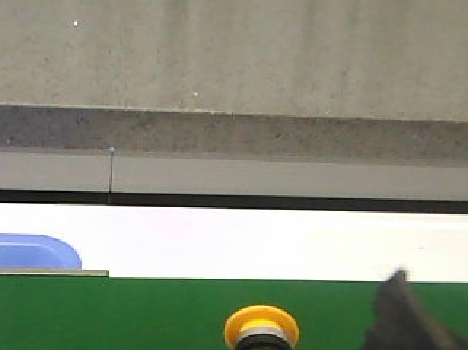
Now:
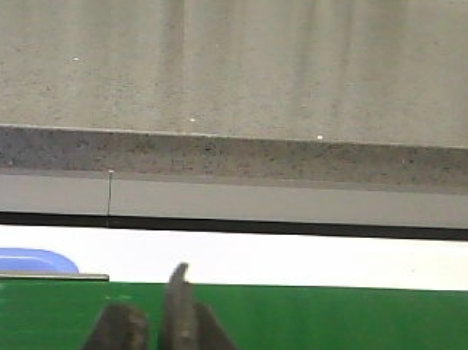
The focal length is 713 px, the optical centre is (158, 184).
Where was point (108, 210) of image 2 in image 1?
[109, 187]
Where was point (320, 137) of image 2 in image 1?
[327, 112]
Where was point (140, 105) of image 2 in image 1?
[141, 77]
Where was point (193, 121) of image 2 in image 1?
[196, 95]
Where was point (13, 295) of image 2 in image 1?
[13, 295]
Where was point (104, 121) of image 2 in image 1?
[104, 97]
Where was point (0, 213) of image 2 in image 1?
[0, 190]
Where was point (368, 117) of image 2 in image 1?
[378, 86]
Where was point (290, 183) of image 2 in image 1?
[296, 158]
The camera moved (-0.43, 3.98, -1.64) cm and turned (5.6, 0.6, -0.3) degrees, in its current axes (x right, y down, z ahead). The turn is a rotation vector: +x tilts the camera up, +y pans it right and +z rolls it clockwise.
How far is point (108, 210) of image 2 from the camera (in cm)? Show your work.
In image 1: (109, 187)
Lens distortion: small
With the camera's turn undone = (109, 187) rotated by (-5.6, -0.6, 0.3) degrees = (101, 257)
Parallax in y = 257 − 210 = 47 px
Pixels from centre = 257 − 184 = 73 px
Depth = (focal length × move down − pixels from centre × move ahead) / parallax = (713 × 3.98 − 73 × (-1.64)) / 47 = (2837.74 − (-119.72)) / 47 = 2957.46 / 47 = 62.9 cm
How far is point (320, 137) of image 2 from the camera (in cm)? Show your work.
In image 1: (327, 112)
Lens distortion: small
With the camera's turn undone = (327, 112) rotated by (-5.6, -0.6, 0.3) degrees = (318, 183)
Parallax in y = 183 − 137 = 46 px
Pixels from centre = 183 − 184 = -1 px
Depth = (focal length × move down − pixels from centre × move ahead) / parallax = (713 × 3.98 − (-1) × (-1.64)) / 46 = (2837.74 − 1.64) / 46 = 2836.1 / 46 = 61.7 cm
